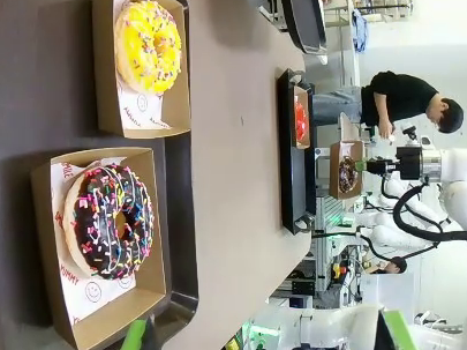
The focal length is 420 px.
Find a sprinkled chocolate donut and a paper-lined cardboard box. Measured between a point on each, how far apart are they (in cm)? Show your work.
Sprinkled chocolate donut: pixel (110, 244), depth ~ 30.0 cm
Paper-lined cardboard box: pixel (95, 307), depth ~ 32.8 cm
Gap across the image ~ 6.6 cm
Depth gap = 32.8 - 30.0 = 2.8 cm
Total distance = sqrt(gap across the image**2 + depth gap**2) = sqrt(6.6**2 + 2.8**2) = 7.2 cm
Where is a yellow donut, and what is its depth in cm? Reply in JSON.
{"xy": [148, 38], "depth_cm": 35.6}
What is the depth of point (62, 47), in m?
0.303
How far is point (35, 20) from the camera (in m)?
0.270
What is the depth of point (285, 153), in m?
0.929
